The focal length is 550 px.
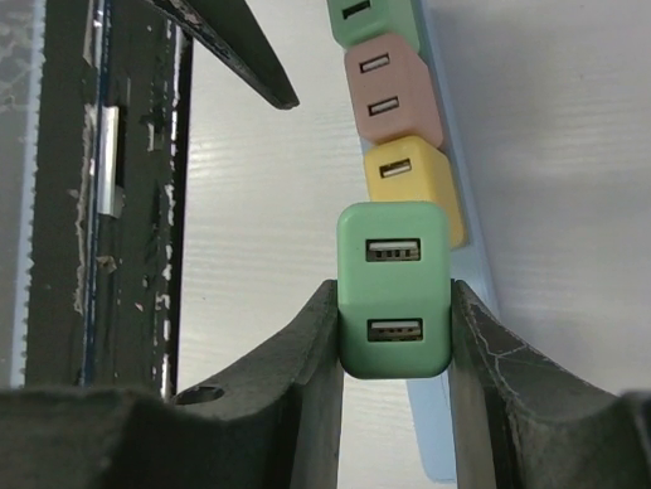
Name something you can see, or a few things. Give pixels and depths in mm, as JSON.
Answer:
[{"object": "yellow plug", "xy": [413, 177], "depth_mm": 195}]

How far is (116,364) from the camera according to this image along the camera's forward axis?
35.4 cm

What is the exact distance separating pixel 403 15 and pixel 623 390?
0.186m

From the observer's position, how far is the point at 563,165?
239 millimetres

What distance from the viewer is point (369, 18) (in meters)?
0.207

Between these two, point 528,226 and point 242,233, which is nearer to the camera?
point 528,226

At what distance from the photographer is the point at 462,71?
0.865 ft

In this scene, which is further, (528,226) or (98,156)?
(98,156)

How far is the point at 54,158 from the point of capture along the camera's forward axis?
1.260 feet

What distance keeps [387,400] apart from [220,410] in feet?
0.717

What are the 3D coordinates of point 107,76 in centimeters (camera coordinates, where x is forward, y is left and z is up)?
(37.2, 13.9, 10.9)

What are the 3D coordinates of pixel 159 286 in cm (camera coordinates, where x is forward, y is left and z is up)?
(34.2, 9.7, -2.5)

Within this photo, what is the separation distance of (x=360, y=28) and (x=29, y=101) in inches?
11.33

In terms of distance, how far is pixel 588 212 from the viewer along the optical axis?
23.3cm

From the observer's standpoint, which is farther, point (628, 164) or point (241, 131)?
point (241, 131)

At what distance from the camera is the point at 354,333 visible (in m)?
0.122

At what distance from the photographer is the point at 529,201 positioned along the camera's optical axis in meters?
0.245
